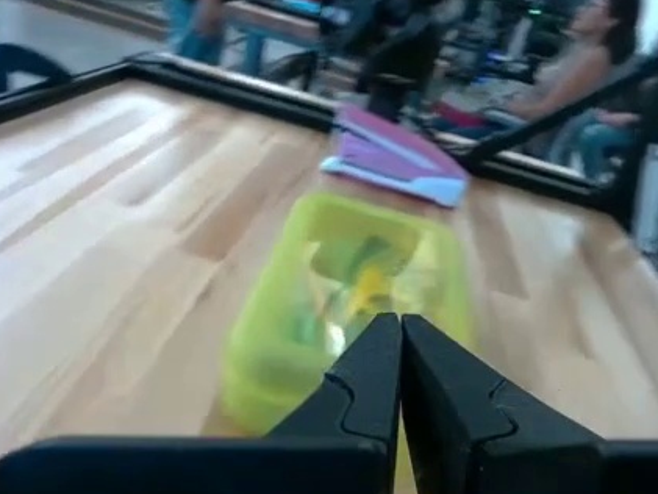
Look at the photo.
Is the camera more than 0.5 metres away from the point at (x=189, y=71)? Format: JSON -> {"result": true}
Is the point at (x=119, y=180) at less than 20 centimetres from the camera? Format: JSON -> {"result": false}
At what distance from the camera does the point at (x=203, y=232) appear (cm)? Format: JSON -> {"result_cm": 43.3}
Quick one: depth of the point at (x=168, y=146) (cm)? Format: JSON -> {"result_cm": 56.6}
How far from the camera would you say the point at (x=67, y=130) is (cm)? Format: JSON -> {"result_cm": 54.5}
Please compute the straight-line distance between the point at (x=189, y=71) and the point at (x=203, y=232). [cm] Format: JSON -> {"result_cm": 43.2}
